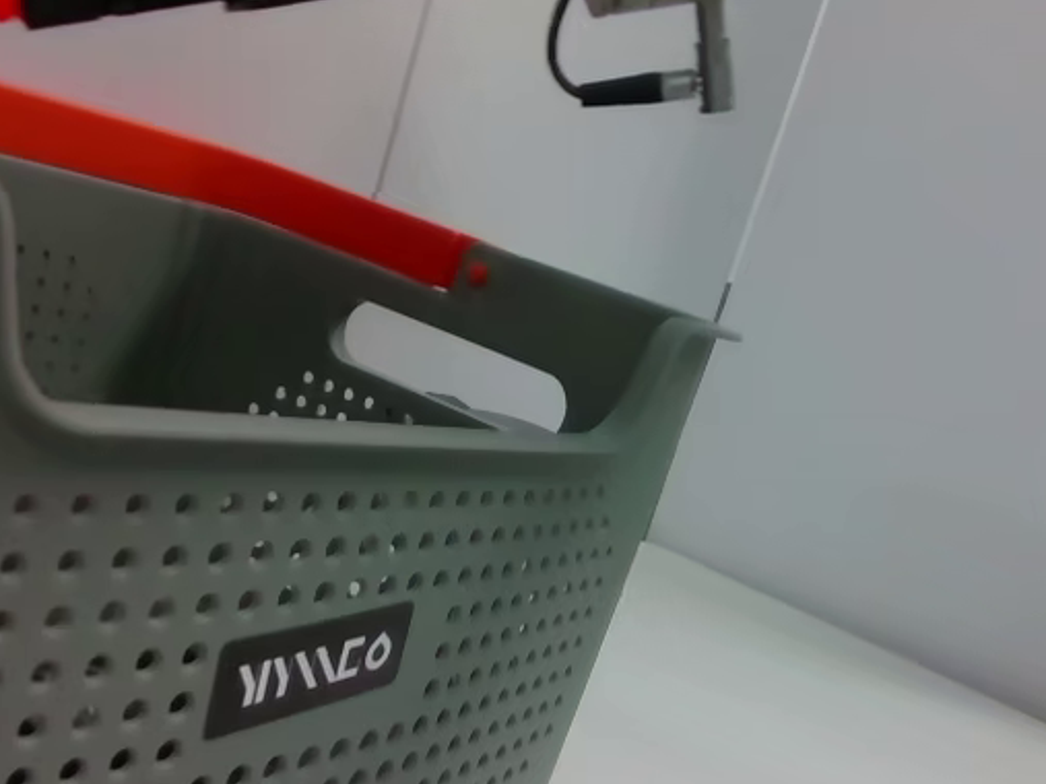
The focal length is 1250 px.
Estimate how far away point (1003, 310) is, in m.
0.867
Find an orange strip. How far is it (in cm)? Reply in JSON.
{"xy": [15, 122], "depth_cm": 44.0}
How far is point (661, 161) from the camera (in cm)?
81.2
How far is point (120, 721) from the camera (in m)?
0.233
